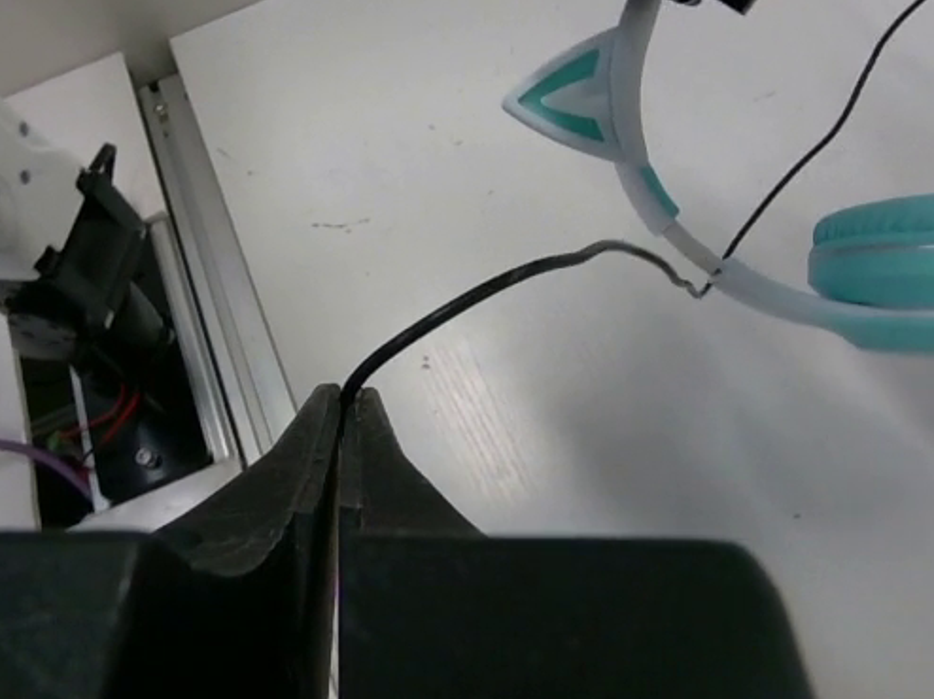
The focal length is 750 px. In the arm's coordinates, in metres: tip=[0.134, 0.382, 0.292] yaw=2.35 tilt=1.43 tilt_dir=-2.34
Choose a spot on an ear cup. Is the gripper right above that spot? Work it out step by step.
Ear cup: pixel (891, 252)
Going straight down, the gripper lands at: (467, 622)
Error right in the picture ≈ 0.163 m
Error up in the picture ≈ 0.082 m
Picture right, in the arm's axes = (cos(yaw), sin(yaw)) = (cos(2.35), sin(2.35)) = (-0.703, 0.711)
Picture up, in the arm's axes = (-sin(yaw), cos(yaw)) = (-0.711, -0.703)
Move = error right × picture right + error up × picture up = 0.163 × (-0.703, 0.711) + 0.082 × (-0.711, -0.703) = (-0.173, 0.058) m
Goal = tip + move = (0.134, 0.382) + (-0.173, 0.058) = (-0.039, 0.440) m
Length of the move = √((-0.173)² + 0.058²) = 0.182 m
Lined up (within 0.02 m)? 0.182 ≥ 0.02, so no
